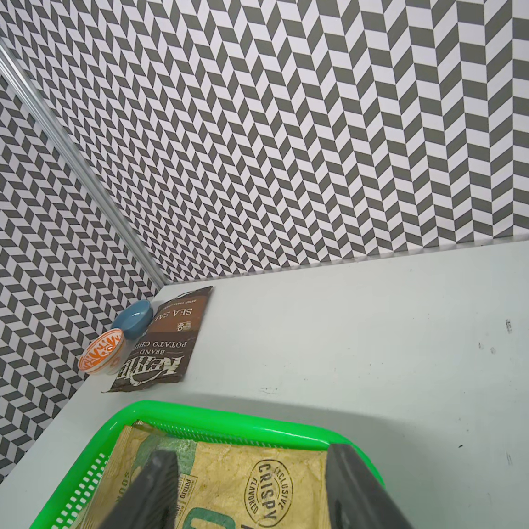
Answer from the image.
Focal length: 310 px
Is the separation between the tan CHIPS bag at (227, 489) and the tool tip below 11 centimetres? nope
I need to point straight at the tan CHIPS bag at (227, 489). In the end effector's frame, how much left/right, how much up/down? left: 0.4 centimetres, down: 18.7 centimetres
